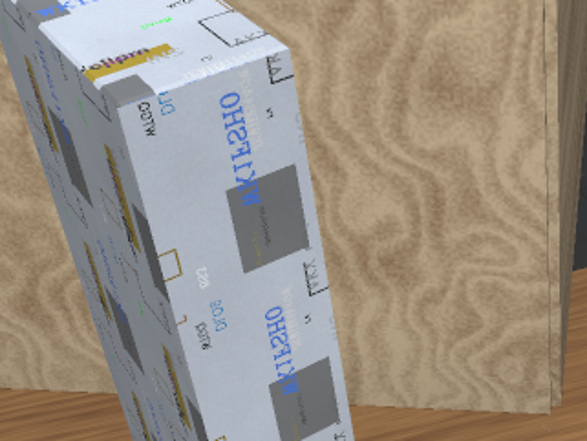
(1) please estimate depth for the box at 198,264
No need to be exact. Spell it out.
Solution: Two hundred fifty-seven millimetres
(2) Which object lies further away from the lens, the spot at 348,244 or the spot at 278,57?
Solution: The spot at 348,244
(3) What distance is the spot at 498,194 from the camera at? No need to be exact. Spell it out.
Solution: Three hundred fifty-four millimetres
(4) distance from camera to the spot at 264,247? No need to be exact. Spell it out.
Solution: Two hundred sixty-four millimetres
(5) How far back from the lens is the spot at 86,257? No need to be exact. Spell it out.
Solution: Three hundred thirty-seven millimetres
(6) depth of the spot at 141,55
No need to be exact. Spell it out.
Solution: Two hundred forty-eight millimetres
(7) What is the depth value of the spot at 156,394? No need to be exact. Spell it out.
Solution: Three hundred twenty-three millimetres
